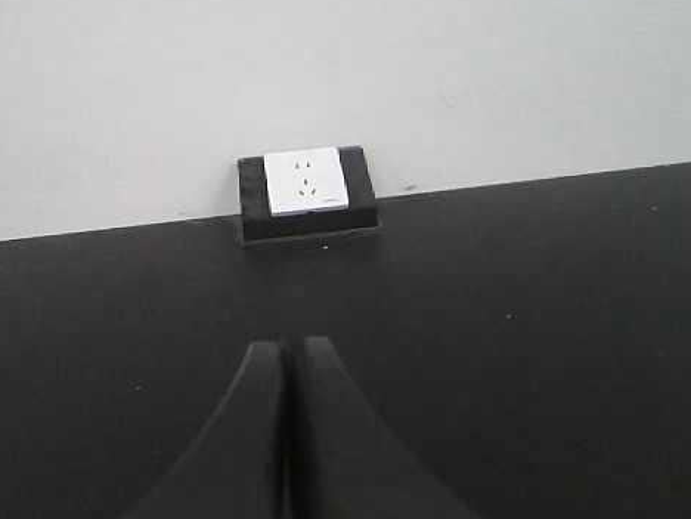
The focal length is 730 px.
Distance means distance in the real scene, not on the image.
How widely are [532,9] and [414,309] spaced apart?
39.1 cm

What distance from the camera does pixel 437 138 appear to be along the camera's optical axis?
84.6cm

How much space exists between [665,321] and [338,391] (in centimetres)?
53.7

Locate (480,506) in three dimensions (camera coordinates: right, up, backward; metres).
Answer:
(0.072, -0.132, -0.414)

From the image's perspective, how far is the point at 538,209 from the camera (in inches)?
31.41

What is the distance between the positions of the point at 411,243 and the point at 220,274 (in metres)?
0.192

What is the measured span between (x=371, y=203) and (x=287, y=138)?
12.8 centimetres

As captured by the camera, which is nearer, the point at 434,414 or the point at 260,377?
the point at 260,377

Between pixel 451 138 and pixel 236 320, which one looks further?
pixel 451 138

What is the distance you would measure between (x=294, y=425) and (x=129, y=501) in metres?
0.360

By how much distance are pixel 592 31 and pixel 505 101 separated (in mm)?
117

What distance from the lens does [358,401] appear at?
0.096 metres

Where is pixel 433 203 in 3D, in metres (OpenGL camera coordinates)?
(0.099, 0.064, -0.833)

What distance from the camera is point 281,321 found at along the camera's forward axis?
610 millimetres

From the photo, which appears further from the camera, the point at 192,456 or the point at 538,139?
the point at 538,139

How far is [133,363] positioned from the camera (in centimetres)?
56.3

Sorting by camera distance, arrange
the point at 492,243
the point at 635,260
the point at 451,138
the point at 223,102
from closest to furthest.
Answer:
the point at 635,260 → the point at 492,243 → the point at 223,102 → the point at 451,138

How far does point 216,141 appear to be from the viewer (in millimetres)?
807

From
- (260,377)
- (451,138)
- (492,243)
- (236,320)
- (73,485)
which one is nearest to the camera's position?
(260,377)

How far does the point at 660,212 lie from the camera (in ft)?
2.523

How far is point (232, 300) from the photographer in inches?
25.52

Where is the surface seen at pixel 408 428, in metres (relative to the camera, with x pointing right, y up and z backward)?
(0.039, -0.106, -0.476)

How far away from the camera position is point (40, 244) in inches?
31.11
